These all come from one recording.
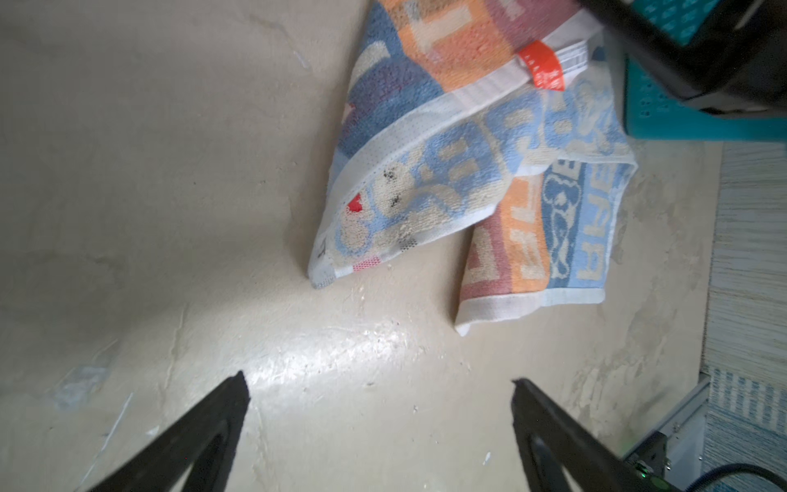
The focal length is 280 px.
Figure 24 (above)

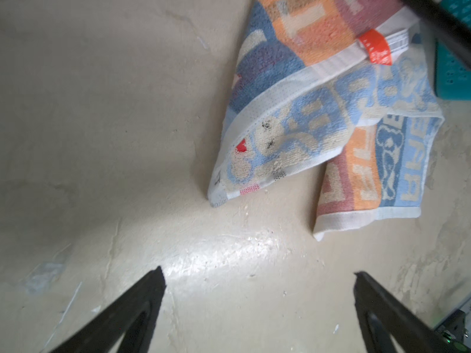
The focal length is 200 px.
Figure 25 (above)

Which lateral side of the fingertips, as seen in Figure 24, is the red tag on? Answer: right
